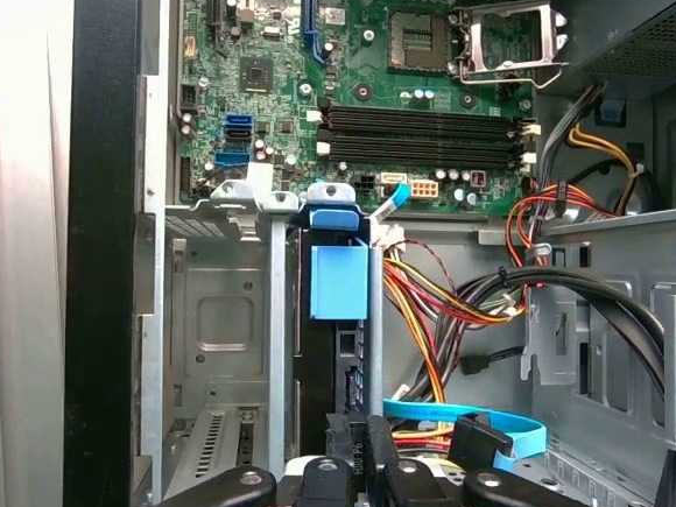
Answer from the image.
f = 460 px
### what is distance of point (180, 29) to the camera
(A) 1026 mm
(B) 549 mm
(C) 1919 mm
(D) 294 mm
D

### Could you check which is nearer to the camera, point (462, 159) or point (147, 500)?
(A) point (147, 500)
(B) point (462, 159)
A

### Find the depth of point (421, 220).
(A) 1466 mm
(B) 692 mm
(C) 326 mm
C

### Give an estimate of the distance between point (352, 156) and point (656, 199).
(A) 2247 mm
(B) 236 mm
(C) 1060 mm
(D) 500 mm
B

